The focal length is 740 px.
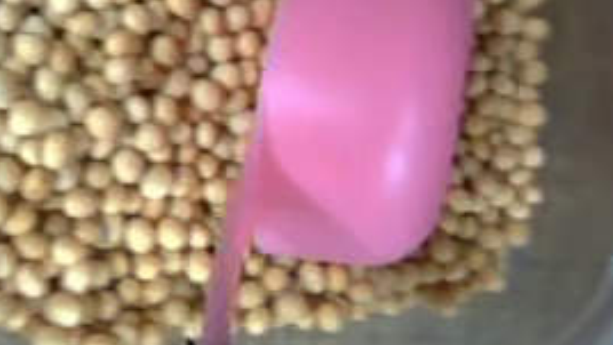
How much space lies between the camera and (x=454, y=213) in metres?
0.189

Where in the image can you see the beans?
[78,140]

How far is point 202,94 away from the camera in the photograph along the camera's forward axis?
154 millimetres

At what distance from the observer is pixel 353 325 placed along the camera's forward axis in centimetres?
18.3

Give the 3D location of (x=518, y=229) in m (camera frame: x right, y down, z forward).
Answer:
(0.051, 0.014, 0.191)

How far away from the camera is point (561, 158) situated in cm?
19.0

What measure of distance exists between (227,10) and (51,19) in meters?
0.037

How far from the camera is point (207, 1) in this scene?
0.154 m

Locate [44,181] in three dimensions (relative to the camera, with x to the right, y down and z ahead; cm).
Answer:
(-5.1, 0.2, 13.9)

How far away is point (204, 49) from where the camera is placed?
0.157m

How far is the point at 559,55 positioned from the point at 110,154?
0.360 feet

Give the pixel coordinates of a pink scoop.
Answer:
(357,94)

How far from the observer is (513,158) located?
18.8cm

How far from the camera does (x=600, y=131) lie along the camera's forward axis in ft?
0.591

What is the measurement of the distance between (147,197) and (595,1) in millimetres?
108
